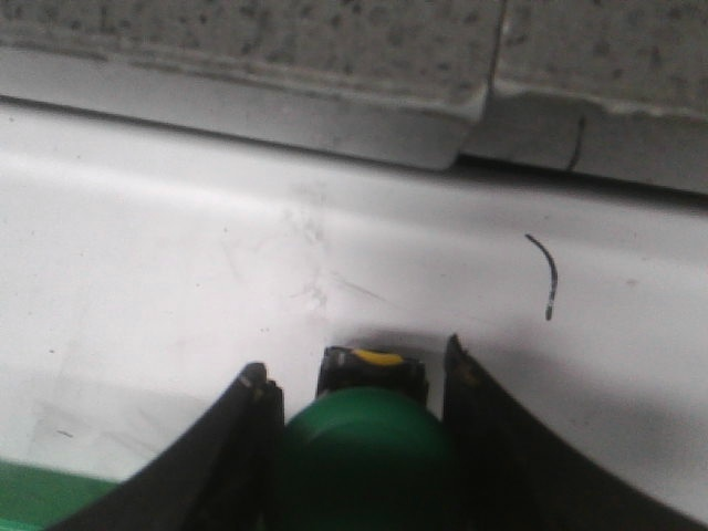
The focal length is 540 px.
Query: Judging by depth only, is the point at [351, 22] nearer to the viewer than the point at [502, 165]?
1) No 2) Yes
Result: 2) Yes
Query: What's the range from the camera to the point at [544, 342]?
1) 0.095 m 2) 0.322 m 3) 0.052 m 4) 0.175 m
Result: 4) 0.175 m
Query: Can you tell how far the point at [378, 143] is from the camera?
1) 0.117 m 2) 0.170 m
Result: 1) 0.117 m
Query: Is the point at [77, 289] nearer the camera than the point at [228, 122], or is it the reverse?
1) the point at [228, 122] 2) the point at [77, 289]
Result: 1) the point at [228, 122]
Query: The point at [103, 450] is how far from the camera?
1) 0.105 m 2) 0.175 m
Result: 2) 0.175 m
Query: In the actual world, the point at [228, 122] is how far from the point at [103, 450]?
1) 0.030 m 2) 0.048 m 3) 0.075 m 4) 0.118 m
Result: 4) 0.118 m
